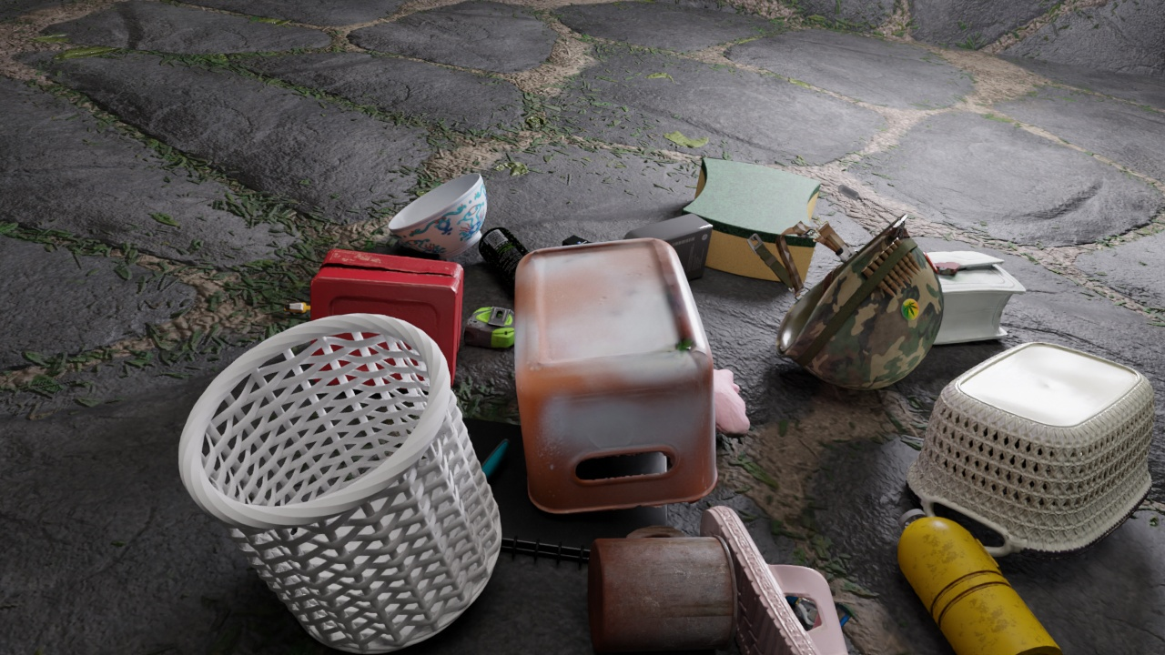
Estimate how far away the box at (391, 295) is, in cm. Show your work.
Endpoints: (310, 314), (462, 314)
Physical span ≈ 16.6 cm
Apparent span = 462 - 310 = 152 px
Focal length ≈ 840 px
Depth = focal length × physical span / apparent span = 840 × 16.6 / 152 = 91.7 cm
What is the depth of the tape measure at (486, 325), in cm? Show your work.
Endpoints: (464, 328), (514, 328)
Physical span ≈ 6.0 cm
Apparent span = 514 - 464 = 50 px
Depth = focal length × physical span / apparent span = 840 × 6.0 / 50 = 100.8 cm
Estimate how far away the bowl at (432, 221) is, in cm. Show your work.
Endpoints: (391, 233), (484, 180)
Physical span ≈ 14.7 cm
Apparent span = √((484 - 391)² + (233 - 180)²) = 107 px
Depth = focal length × physical span / apparent span = 840 × 14.7 / 107 = 115.4 cm
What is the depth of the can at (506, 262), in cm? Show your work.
Endpoints: (479, 240), (514, 282)
Physical span ≈ 7.4 cm
Apparent span = √((514 - 479)² + (282 - 240)²) = 55 px
Depth = focal length × physical span / apparent span = 840 × 7.4 / 55 = 113.0 cm
